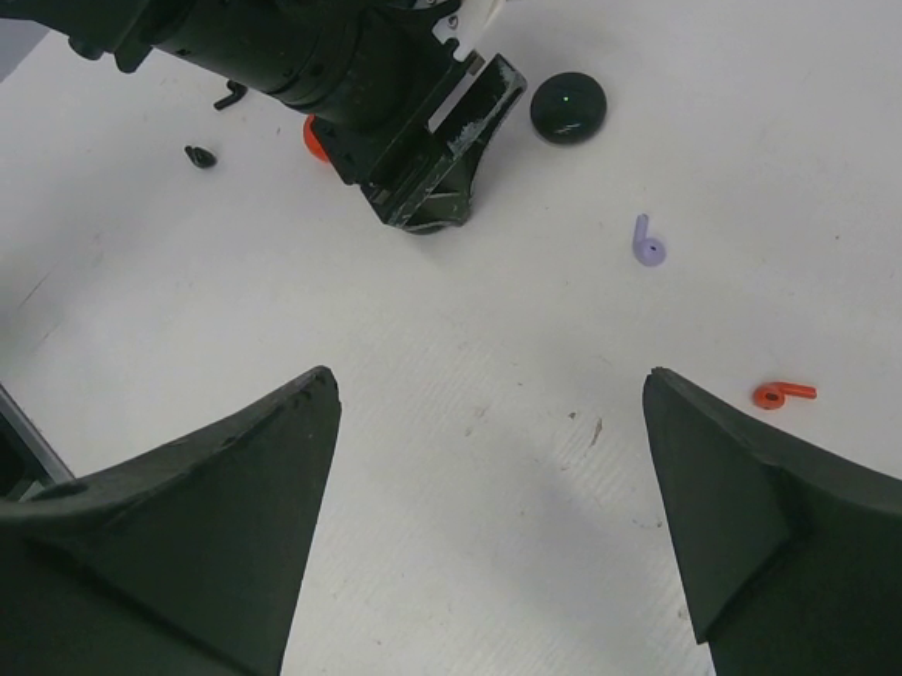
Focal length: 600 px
**Estimate the distance from the fingertips to the lilac earbud.
A. 2.203 metres
B. 0.222 metres
C. 0.477 metres
D. 1.025 metres**
B

